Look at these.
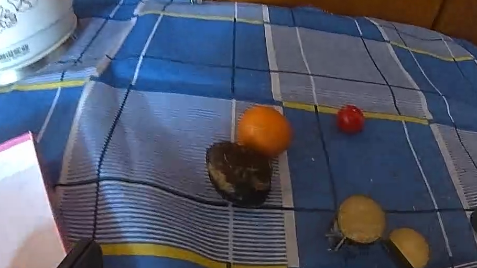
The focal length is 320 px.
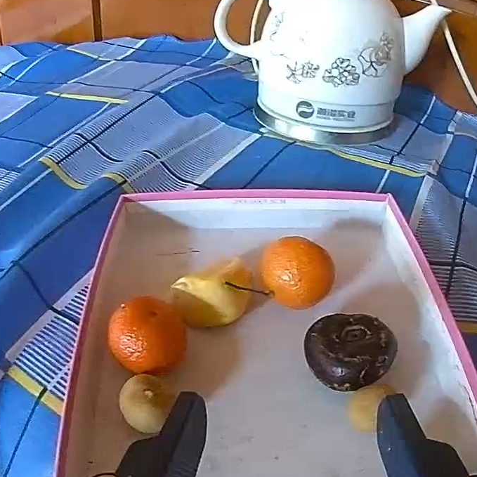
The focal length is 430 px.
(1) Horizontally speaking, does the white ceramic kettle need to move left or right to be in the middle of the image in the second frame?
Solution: Left
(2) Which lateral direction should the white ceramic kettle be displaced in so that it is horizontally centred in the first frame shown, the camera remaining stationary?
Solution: Right
